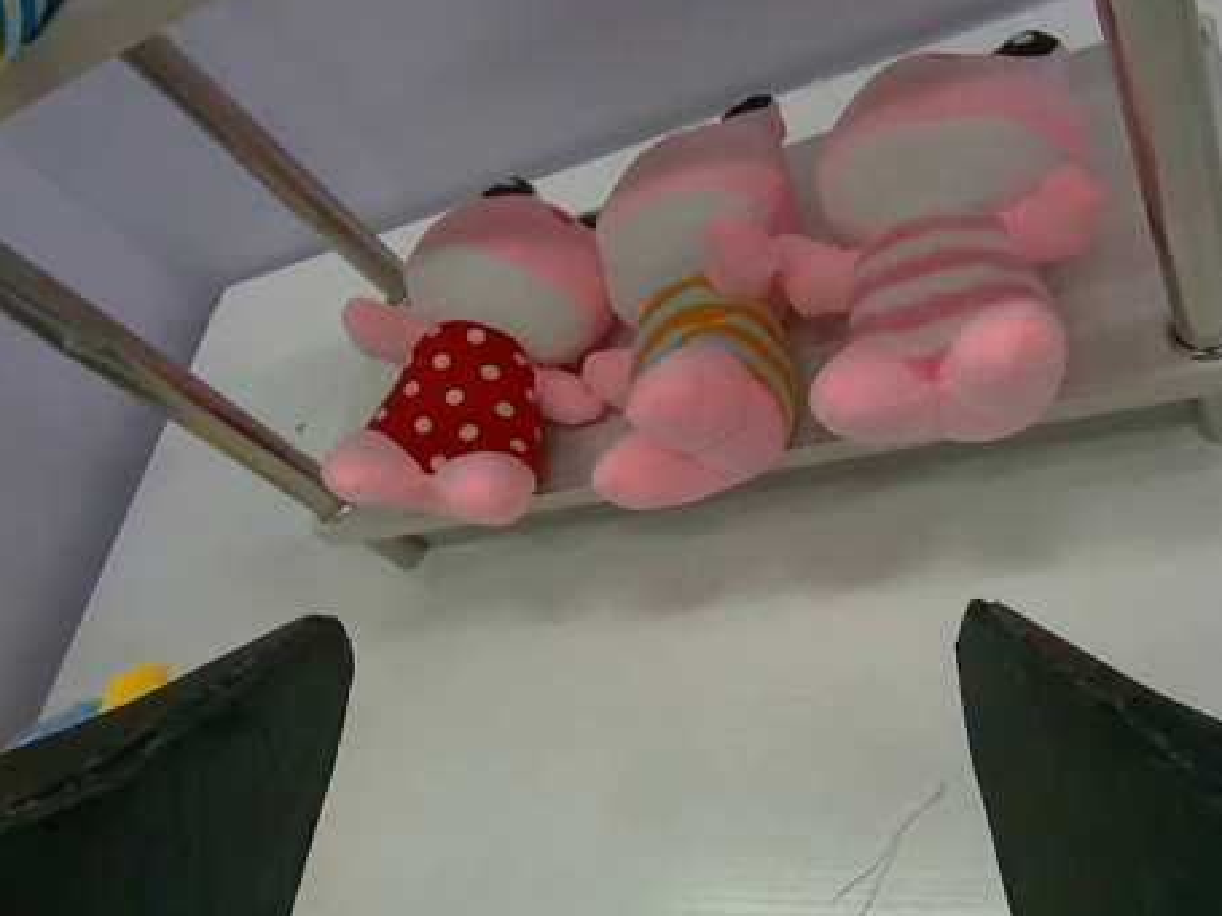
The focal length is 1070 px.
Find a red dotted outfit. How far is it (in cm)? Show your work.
Location: (463, 398)
Endpoints: (391, 394), (536, 398)
Size in pixels = √((536 - 391)² + (398 - 394)²) = 145 px
Physical size ≈ 6.9 cm
Depth = focal length × physical size / size in pixels = 1070 × 6.9 / 145 = 50.9 cm
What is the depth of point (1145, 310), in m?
0.410
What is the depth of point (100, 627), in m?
0.798
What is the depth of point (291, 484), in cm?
58.2
